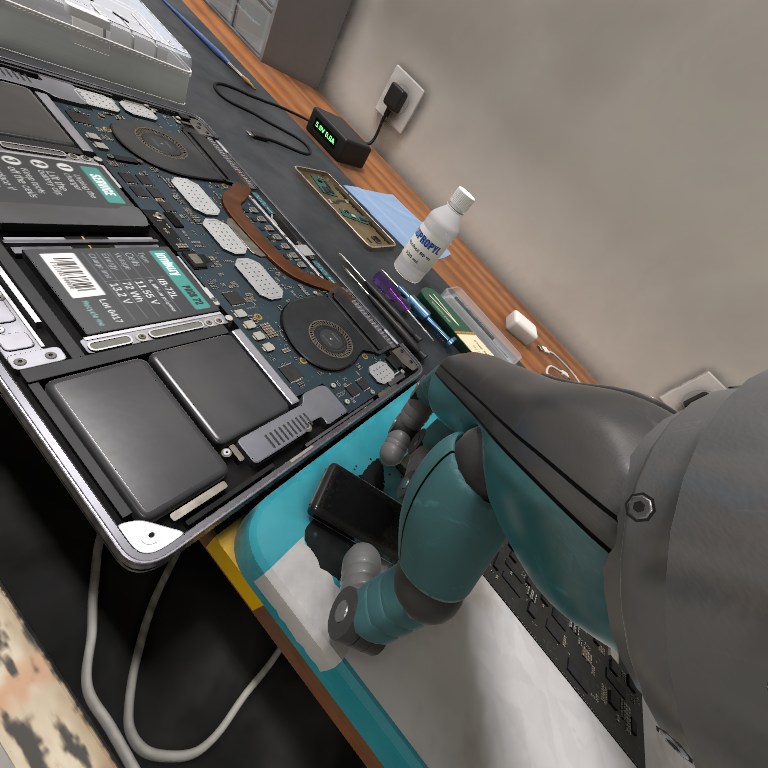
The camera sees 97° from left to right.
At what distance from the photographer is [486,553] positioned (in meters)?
0.088

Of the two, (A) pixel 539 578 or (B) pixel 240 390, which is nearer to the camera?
(A) pixel 539 578

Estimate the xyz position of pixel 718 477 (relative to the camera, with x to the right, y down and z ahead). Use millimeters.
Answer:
(37, 10, 38)

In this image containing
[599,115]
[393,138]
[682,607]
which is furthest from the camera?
[393,138]

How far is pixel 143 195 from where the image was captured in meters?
0.236

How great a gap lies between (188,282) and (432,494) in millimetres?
205

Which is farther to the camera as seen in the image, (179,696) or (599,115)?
(599,115)

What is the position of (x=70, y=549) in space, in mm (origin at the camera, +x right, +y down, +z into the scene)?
(-165, 87, 178)

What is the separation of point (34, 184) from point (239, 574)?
0.241 metres

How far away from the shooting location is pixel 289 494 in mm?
163

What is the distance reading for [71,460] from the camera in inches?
5.06

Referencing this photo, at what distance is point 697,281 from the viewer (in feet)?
1.831

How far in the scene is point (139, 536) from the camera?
0.127m

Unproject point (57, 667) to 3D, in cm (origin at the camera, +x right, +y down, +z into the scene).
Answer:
(-13.4, 11.7, 13.9)

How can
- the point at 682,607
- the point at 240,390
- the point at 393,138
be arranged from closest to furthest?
the point at 682,607 → the point at 240,390 → the point at 393,138

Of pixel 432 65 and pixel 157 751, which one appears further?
pixel 432 65

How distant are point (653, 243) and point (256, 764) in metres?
0.785

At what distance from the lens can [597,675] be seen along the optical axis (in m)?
0.204

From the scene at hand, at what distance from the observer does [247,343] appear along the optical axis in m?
0.210

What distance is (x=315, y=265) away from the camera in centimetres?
30.8

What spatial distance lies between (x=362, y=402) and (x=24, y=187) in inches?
8.87

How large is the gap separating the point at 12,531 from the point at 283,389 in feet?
0.488

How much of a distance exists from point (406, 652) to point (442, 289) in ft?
1.415
